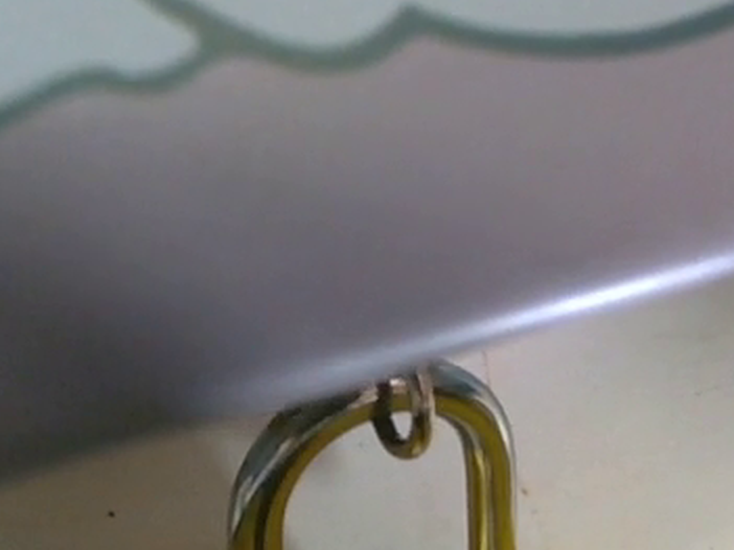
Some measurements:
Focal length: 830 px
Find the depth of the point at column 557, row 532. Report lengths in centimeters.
about 10.9 centimeters
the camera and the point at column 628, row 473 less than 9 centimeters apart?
no
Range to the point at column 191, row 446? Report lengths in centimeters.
about 9.6 centimeters
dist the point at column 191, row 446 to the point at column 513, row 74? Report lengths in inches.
about 3.0 inches
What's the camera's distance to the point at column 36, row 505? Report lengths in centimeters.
about 9.1 centimeters
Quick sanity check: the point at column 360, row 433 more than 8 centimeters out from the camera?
yes
